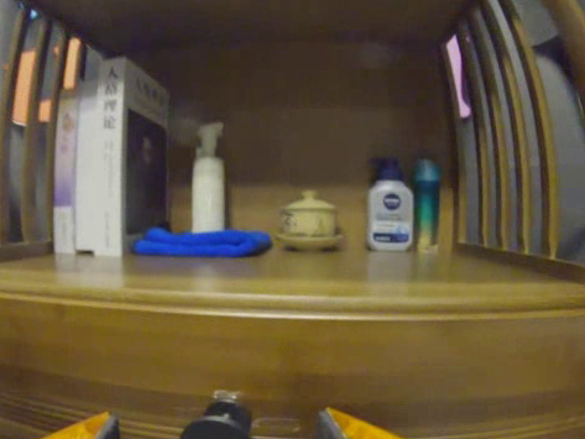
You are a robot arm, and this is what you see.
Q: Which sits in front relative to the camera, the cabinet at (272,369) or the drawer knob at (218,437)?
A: The drawer knob.
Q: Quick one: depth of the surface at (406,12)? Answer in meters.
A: 0.459 meters.
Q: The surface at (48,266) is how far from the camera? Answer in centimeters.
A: 31.3 centimeters.
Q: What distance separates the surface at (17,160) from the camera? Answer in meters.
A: 0.381 meters.
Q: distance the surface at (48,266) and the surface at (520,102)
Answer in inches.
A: 19.7 inches.
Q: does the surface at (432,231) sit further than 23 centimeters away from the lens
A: Yes.
